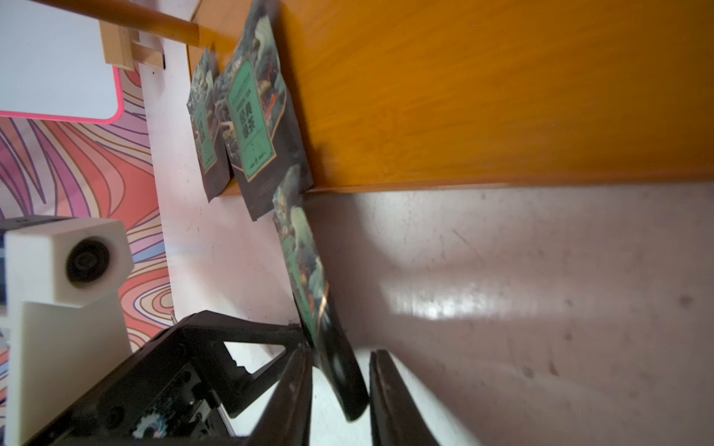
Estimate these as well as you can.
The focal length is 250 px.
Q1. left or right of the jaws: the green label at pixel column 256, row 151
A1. Left.

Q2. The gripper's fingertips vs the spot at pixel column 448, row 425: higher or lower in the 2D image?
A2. Higher.

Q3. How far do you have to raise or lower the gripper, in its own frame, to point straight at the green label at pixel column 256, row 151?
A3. Up 6.0 cm.

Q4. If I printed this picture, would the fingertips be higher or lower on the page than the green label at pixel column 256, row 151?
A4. Lower.

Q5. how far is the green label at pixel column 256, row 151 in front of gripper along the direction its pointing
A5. 7.3 cm.

